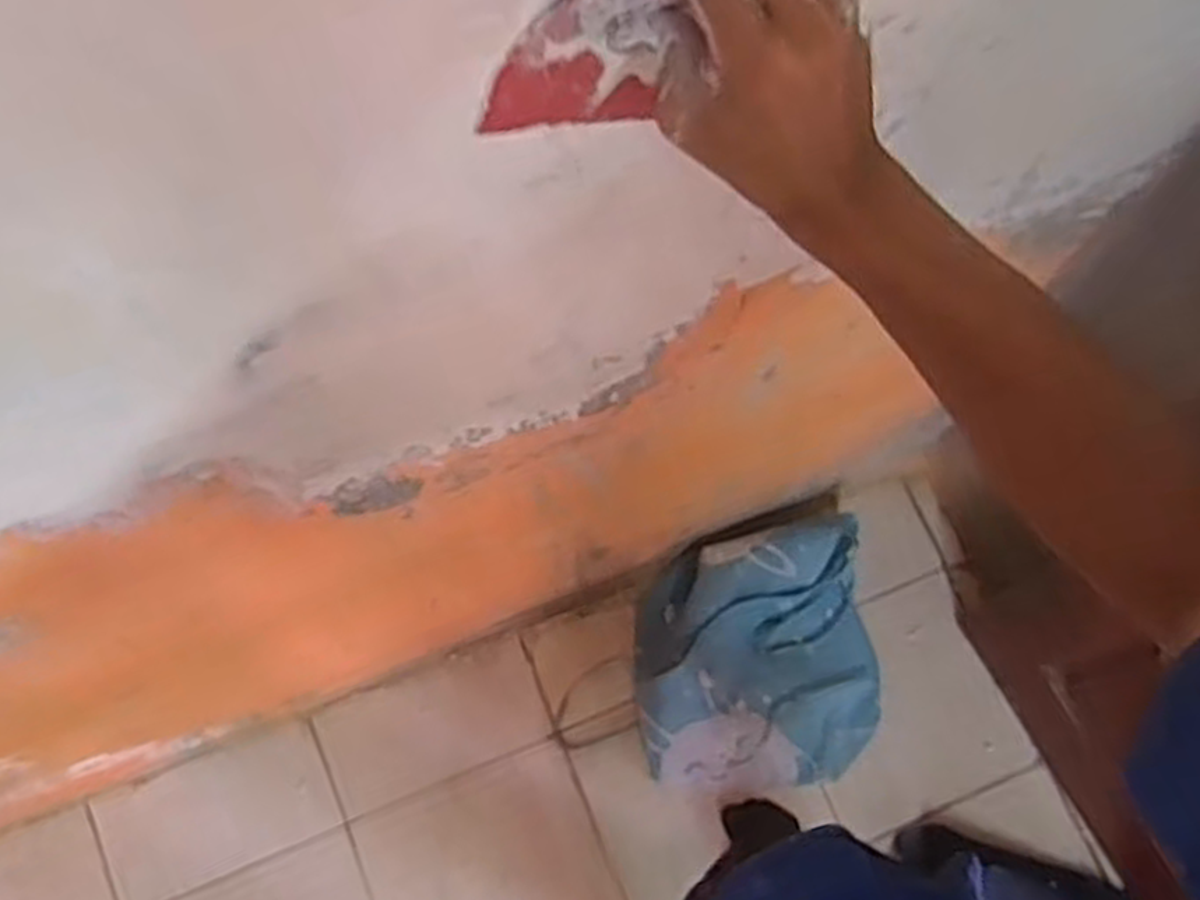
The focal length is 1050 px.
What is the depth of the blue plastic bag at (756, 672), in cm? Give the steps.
Edges: (764, 534), (764, 795)
Real size ~ 36.8 cm
Size in the image = 795 - 534 = 261 px
Distance from the camera = focal length * real size / size in the image = 1050 * 36.8 / 261 = 148.0 cm
